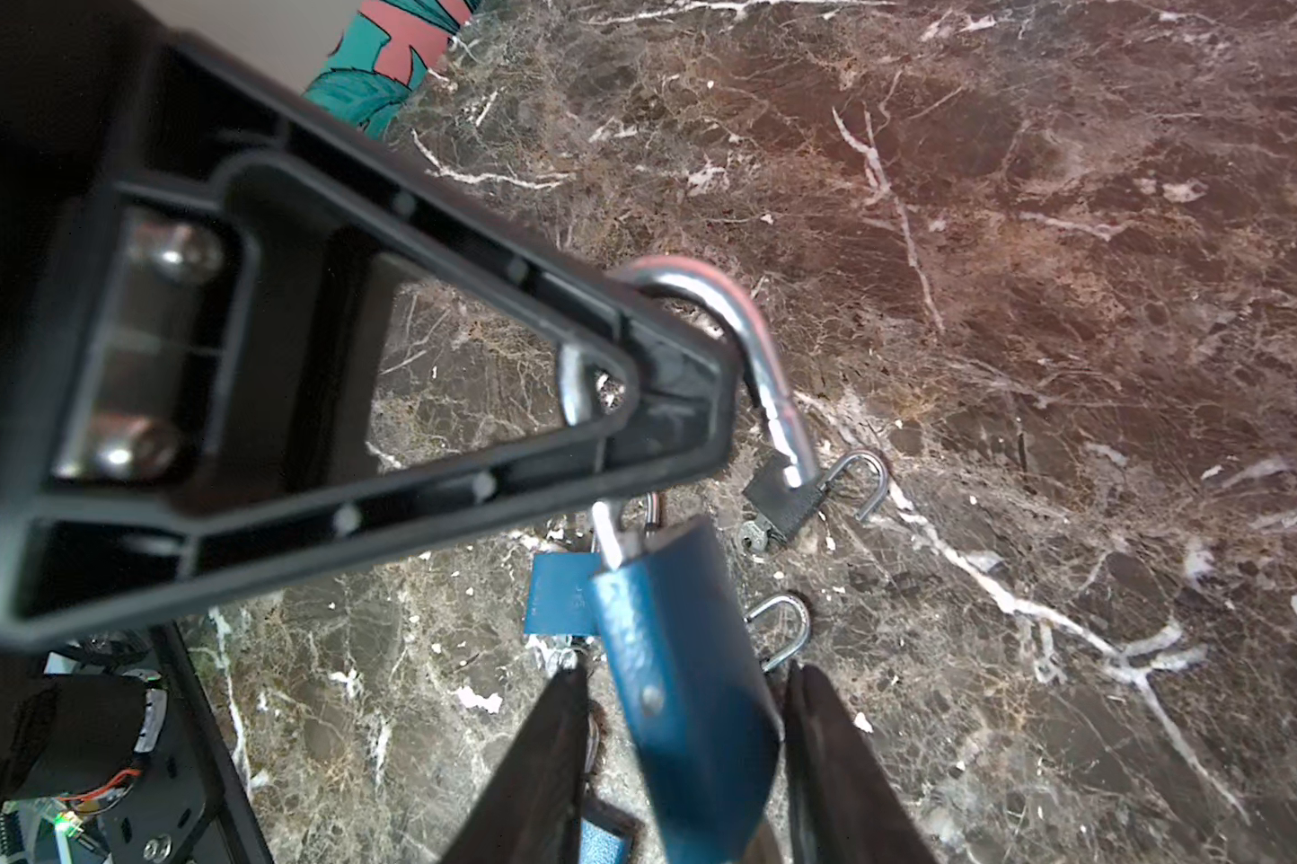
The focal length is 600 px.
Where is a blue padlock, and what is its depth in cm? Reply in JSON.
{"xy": [683, 665], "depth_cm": 7.9}
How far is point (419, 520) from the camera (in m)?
0.07
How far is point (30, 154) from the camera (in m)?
0.06
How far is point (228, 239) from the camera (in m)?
0.07
